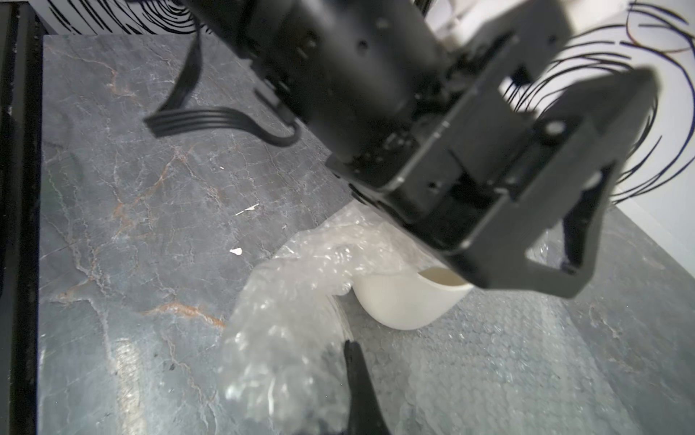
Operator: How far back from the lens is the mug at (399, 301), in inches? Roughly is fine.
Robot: Roughly 7 in.
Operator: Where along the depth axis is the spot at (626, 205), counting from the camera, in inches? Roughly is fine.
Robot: Its depth is about 16 in.
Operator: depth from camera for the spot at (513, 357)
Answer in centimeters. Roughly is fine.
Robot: Looks like 23 cm.
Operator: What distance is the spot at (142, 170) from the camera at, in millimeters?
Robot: Depth: 249 mm.
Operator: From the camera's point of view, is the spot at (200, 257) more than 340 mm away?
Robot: no
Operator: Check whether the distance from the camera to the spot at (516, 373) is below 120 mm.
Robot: no
